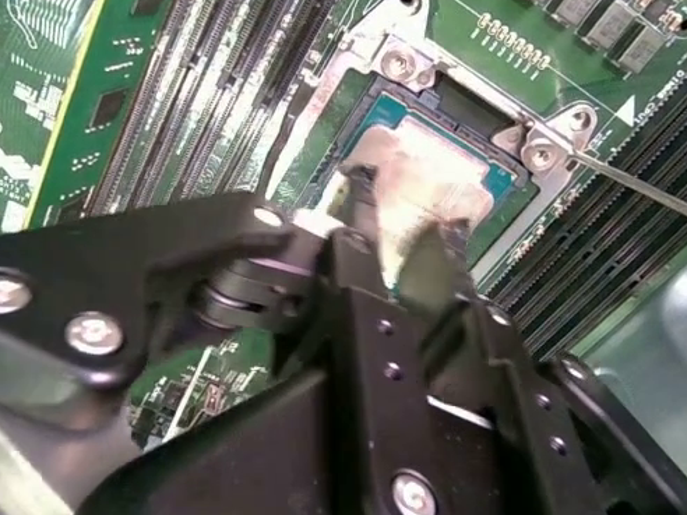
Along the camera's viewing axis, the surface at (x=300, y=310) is 11 centimetres out.
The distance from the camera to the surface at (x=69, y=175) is 14 centimetres.
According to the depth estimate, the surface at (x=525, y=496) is 8 centimetres from the camera.
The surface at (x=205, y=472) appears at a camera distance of 6 centimetres.
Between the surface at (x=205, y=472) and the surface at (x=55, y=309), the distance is 3 centimetres.
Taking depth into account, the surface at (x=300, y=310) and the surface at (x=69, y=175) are 7 centimetres apart.
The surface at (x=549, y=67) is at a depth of 14 centimetres.
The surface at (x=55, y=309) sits 7 centimetres from the camera.
